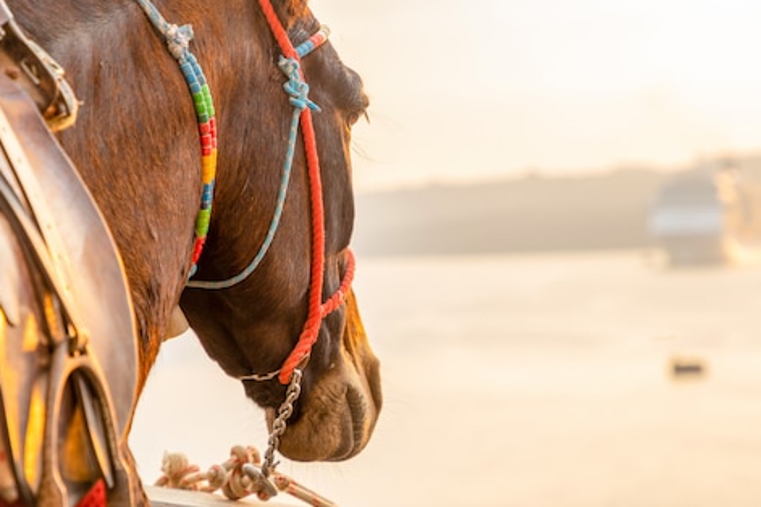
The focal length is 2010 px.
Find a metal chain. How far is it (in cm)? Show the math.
Pixel: (281, 420)
Edge pixels: (264, 475), (299, 368)
Apparent span = √((299 - 264)² + (475 - 368)²) = 113 px
Real span ≈ 13.6 cm
Distance = focal length · real span / apparent span = 2010 · 13.6 / 113 = 241.9 cm
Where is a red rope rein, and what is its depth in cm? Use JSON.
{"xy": [314, 188], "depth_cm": 228.9}
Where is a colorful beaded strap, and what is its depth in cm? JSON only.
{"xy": [202, 113], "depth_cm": 215.6}
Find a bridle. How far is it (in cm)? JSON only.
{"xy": [311, 162], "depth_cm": 228.1}
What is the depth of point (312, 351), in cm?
243.0
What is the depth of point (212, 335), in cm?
240.4
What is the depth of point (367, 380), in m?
2.554
